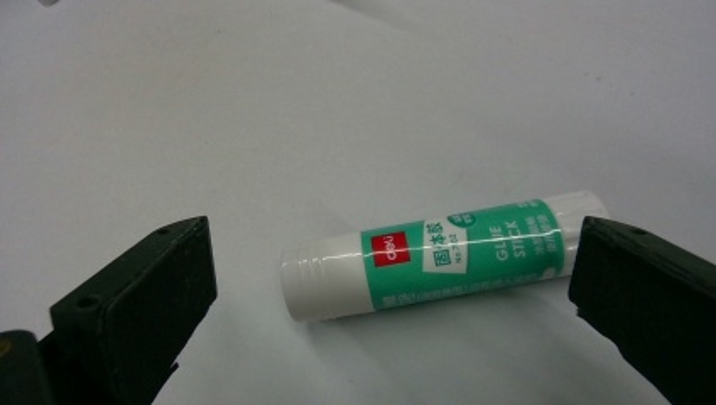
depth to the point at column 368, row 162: 15.9 cm
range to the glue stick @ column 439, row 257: 10.7 cm
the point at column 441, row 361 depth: 11.3 cm
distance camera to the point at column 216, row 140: 18.1 cm
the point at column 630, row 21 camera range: 17.9 cm
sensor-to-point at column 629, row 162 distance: 13.9 cm
